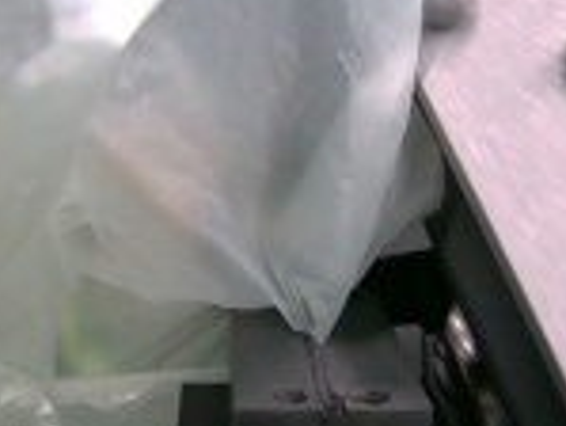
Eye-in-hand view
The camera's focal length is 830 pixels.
> In this picture, how far from the camera is the spot at pixel (x=362, y=104)?
A. 0.161 m B. 0.104 m
B.
> Depth to the spot at pixel (x=324, y=146), please.
A. 0.049 m B. 0.023 m C. 0.232 m D. 0.107 m
D.
> does the spot at pixel (x=362, y=188) sit further than 0.06 m away from the lens
A. Yes B. No
A.
